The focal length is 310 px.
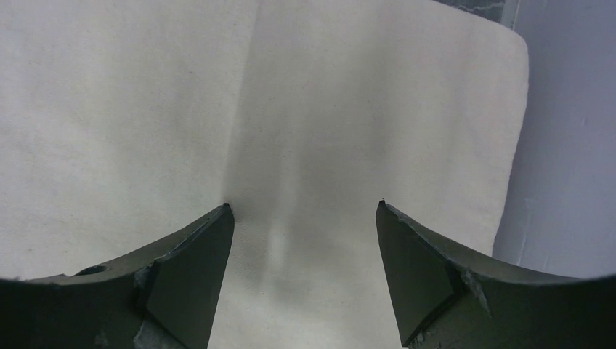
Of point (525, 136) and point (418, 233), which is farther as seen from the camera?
point (525, 136)

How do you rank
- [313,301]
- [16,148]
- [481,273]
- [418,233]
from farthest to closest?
[313,301], [16,148], [418,233], [481,273]

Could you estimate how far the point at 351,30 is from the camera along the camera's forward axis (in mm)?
152

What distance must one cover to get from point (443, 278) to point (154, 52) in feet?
0.455

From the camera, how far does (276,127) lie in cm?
15.1

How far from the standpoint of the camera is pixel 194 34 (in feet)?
0.448

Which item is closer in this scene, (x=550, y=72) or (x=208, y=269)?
(x=208, y=269)

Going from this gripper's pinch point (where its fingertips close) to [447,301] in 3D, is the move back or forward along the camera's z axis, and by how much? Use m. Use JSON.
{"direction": "back", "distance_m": 0.074}

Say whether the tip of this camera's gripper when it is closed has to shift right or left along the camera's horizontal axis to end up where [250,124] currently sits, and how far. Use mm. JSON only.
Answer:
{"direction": "left", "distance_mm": 25}

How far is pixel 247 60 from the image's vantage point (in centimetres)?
14.3

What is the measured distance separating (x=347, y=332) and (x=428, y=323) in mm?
103

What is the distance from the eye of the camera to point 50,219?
0.135 meters

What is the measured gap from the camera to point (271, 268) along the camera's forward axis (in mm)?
162

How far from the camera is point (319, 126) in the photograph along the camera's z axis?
156 millimetres

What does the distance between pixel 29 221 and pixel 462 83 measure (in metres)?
0.218

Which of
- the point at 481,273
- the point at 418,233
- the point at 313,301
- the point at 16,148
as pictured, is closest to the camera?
the point at 481,273

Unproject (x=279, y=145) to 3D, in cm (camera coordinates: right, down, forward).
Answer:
(-1.3, -1.5, 15.3)

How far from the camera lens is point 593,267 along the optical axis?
0.164m

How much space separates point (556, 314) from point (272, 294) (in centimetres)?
13.7

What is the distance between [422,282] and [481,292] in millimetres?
33

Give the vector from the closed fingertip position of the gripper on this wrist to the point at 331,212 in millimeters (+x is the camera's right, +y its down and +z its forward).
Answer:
(15, 3, 15)

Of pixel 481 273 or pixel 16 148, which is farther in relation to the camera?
pixel 16 148

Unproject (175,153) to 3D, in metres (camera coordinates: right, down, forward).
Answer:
(-0.060, -0.010, 0.142)

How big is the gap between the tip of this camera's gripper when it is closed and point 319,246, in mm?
28

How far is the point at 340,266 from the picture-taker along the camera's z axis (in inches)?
6.71

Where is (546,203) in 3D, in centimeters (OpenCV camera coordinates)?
(14.5, 1.7, 18.8)

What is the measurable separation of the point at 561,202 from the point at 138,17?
0.783 ft
